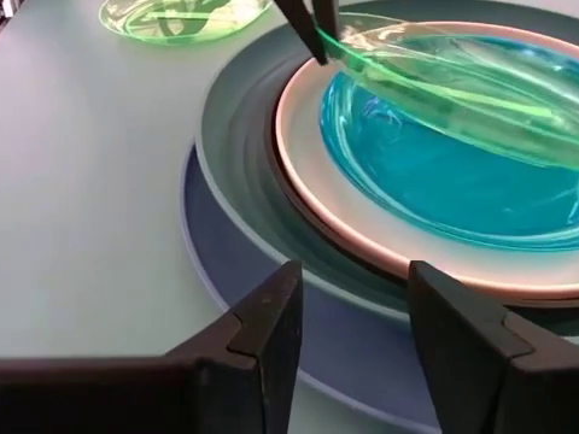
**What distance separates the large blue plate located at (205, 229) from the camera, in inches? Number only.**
7.4

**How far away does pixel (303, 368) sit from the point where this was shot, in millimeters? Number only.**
141

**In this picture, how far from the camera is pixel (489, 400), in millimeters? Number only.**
64

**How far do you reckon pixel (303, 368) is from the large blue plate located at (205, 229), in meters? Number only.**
0.080

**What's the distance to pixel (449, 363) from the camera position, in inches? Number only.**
3.1

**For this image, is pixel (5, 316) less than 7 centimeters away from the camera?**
nope

